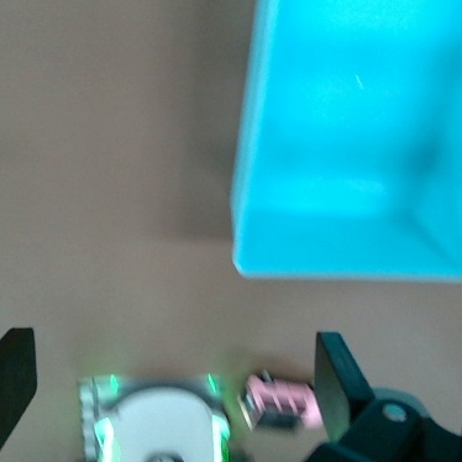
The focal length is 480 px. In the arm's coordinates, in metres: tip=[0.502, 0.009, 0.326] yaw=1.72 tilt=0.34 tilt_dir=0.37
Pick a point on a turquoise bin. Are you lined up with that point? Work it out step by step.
Turquoise bin: at (421, 11)
Going straight down, the gripper lands at: (168, 81)
Error right in the picture ≈ 0.243 m
Error up in the picture ≈ 0.061 m
Picture right, in the arm's axes = (cos(yaw), sin(yaw)) = (cos(1.72), sin(1.72)) = (-0.149, 0.989)
Picture up, in the arm's axes = (-sin(yaw), cos(yaw)) = (-0.989, -0.149)
Move = error right * picture right + error up * picture up = 0.243 * (-0.149, 0.989) + 0.061 * (-0.989, -0.149) = (-0.097, 0.231) m
New position = tip + move = (0.502, 0.009) + (-0.097, 0.231) = (0.405, 0.240) m
Distance to move = sqrt((-0.097)^2 + 0.231^2) = 0.251 m
Lined up (within 0.02 m)? 0.251 >= 0.02, so no
